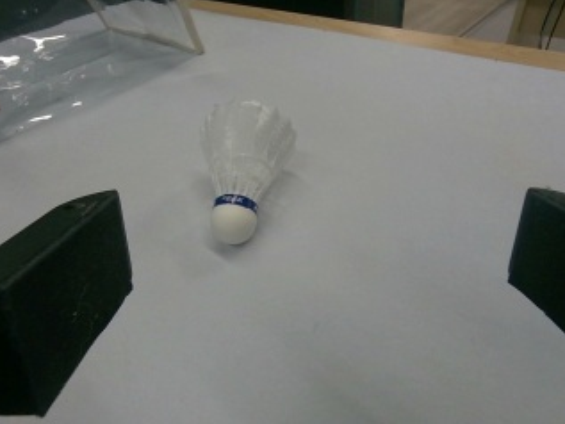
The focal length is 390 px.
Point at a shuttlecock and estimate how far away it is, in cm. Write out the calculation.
Pixel: (246, 132)
Opposite edges: (248, 102), (248, 239)
Size in the image = 239 − 102 = 137 px
Physical size ≈ 8.1 cm
Distance = focal length × physical size / size in the image = 390 × 8.1 / 137 = 23.1 cm
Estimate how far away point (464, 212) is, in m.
0.228
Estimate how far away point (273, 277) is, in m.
0.206
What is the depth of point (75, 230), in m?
0.069
